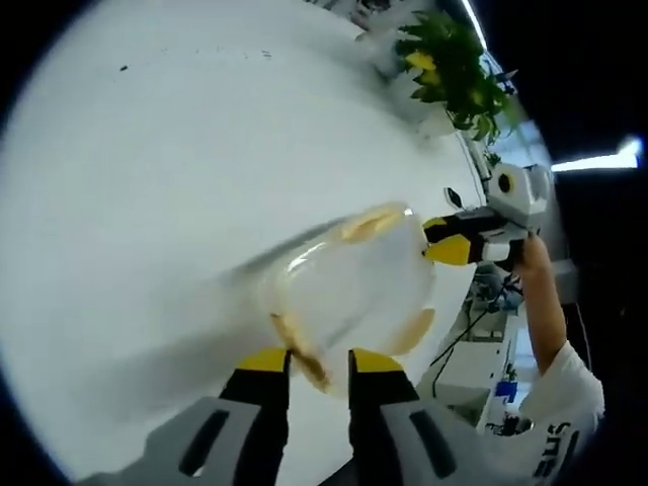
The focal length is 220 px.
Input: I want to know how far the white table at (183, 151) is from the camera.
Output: Roughly 14.3 cm
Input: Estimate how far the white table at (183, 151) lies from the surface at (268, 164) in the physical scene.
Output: Roughly 8.5 cm
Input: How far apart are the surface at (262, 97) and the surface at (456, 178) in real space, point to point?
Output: Roughly 69.9 cm
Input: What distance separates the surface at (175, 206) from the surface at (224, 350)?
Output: Roughly 12.1 cm
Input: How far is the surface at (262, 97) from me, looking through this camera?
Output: Roughly 19.9 cm
